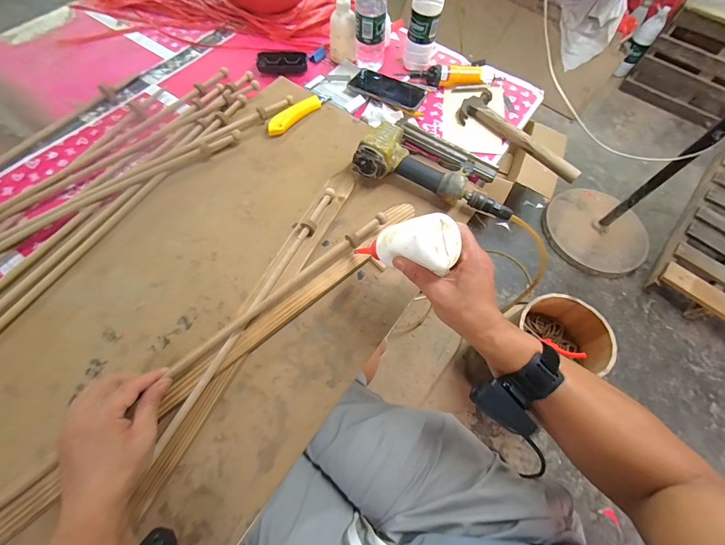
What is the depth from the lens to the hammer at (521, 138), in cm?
64.6
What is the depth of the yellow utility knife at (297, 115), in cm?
64.6
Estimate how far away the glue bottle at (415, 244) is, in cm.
37.3
